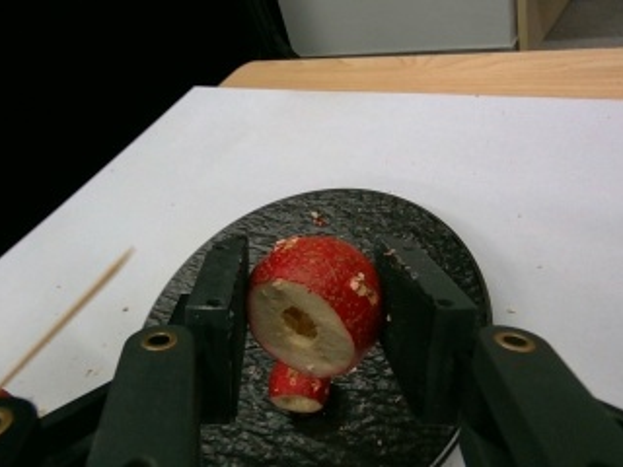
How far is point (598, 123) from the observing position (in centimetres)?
28.0

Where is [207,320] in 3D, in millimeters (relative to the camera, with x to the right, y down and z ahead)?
(-18, 15, 71)

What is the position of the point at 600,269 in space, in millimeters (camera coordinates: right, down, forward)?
(141, 18, 219)

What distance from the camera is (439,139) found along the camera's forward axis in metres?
0.326

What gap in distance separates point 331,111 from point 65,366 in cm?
31.9

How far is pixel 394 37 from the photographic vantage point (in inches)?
57.44

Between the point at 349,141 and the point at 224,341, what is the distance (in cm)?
31.6

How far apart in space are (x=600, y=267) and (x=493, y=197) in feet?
0.236

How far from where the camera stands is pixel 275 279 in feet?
0.289

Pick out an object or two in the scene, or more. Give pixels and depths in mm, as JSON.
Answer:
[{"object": "round red slice", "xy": [312, 302], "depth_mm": 87}]

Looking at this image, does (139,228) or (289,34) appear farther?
(289,34)

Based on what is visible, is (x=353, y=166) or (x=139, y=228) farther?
(x=139, y=228)

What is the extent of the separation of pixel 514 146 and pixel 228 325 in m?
0.276

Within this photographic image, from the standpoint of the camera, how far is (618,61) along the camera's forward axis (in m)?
0.338

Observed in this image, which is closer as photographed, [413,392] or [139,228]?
[413,392]

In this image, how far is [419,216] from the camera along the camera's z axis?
9.99 inches

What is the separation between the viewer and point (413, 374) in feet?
0.266

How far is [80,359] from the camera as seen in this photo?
12.20 inches
